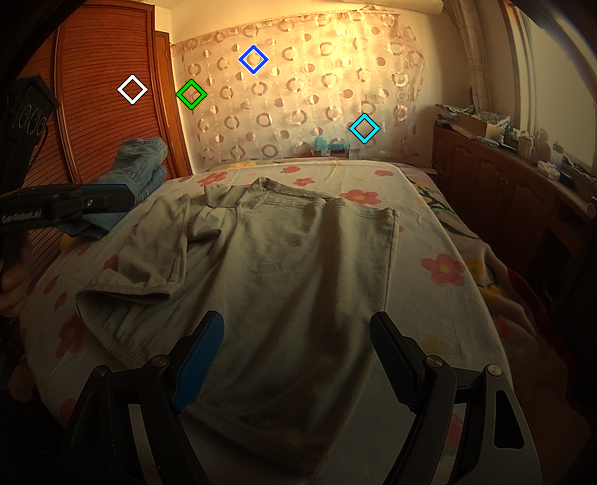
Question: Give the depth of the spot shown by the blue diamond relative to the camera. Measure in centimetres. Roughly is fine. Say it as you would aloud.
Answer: One hundred fifty-one centimetres

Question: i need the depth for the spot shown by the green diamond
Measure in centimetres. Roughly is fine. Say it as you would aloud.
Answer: One hundred seventy-two centimetres

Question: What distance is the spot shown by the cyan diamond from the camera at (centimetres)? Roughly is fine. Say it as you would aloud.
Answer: One hundred seventy-six centimetres

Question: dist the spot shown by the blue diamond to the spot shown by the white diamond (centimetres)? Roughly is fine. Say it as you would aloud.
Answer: One hundred twenty centimetres

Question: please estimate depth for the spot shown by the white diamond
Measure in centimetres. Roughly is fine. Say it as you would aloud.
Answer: Seventy-eight centimetres

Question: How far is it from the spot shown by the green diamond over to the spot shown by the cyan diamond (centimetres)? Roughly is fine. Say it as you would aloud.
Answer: One hundred sixty-three centimetres

